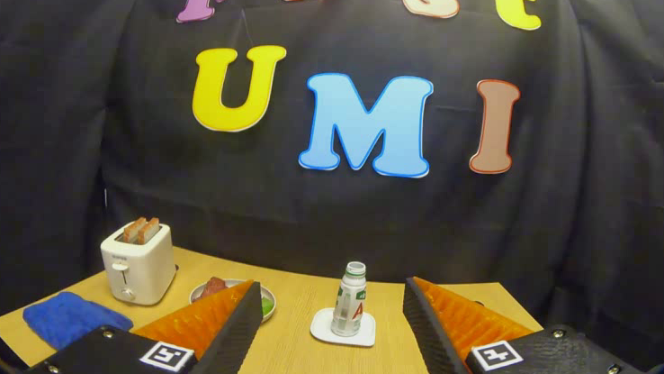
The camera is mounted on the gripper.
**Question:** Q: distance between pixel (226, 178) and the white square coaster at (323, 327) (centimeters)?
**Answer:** About 54.7 cm

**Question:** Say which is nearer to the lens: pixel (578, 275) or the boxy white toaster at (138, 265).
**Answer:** The boxy white toaster at (138, 265)

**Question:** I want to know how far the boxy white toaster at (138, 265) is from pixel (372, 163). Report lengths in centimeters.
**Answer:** About 63.8 cm

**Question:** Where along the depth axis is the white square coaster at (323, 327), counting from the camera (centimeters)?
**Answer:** About 57.4 cm

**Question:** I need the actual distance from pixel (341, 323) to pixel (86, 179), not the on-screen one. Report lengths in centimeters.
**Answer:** About 107.6 cm

